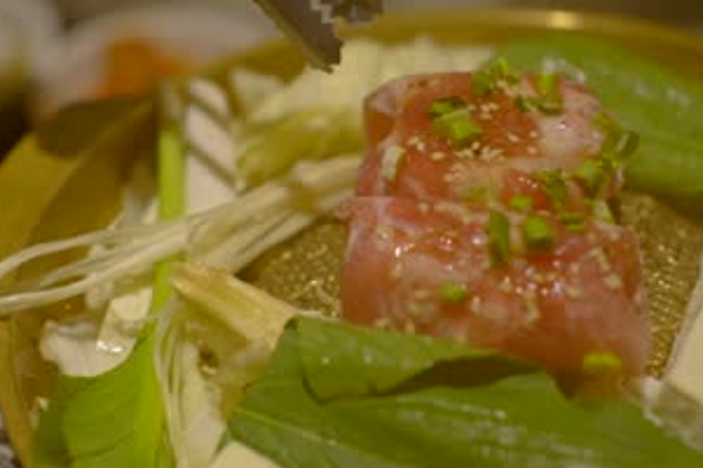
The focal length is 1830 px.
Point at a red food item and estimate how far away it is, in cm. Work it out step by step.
Position in the image: (495, 223)
Edges: (366, 104), (645, 361)
Apparent span = √((645 - 366)² + (361 - 104)²) = 379 px
True span ≈ 9.5 cm
Distance = focal length · true span / apparent span = 1830 · 9.5 / 379 = 45.9 cm
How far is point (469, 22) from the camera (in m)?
0.605
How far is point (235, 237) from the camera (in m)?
0.520
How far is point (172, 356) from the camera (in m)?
0.491
